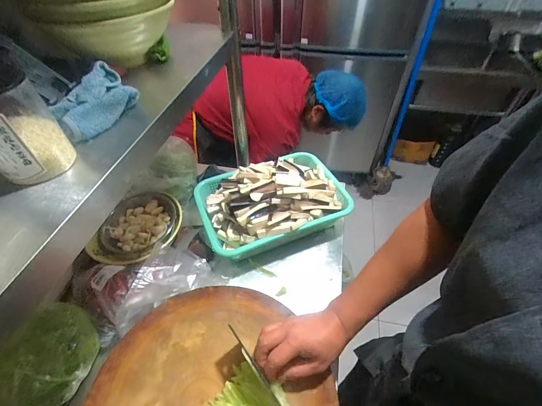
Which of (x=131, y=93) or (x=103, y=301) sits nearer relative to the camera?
(x=131, y=93)

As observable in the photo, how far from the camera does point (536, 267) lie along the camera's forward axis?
0.172m

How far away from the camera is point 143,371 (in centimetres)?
43.9

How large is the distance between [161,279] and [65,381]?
198mm

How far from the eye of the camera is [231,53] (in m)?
0.597

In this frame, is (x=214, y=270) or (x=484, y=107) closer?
(x=214, y=270)

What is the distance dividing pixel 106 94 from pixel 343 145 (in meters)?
1.523

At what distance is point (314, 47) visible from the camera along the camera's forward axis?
126.0 centimetres

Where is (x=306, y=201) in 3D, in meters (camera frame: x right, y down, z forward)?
(0.080, -0.003, 0.624)

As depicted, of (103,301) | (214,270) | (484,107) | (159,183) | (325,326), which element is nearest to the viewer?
(325,326)

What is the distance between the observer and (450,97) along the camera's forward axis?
1.306 metres

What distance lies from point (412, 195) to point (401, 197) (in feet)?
0.223

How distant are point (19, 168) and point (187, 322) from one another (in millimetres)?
349

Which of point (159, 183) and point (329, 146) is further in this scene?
point (329, 146)

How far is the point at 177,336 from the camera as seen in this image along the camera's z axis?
475 millimetres

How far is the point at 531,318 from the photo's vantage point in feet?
0.515

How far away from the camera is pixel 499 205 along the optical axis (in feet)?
0.700

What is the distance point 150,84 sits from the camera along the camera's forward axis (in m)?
0.498

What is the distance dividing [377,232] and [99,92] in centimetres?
165.2

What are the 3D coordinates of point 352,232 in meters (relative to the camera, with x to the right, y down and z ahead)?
(0.508, 0.185, 1.715)

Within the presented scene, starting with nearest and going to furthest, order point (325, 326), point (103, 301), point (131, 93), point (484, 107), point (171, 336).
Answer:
point (131, 93), point (325, 326), point (171, 336), point (103, 301), point (484, 107)

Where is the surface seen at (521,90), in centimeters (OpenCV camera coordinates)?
(123.7, -55.5, 136.7)

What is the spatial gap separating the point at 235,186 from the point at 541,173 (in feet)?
1.760
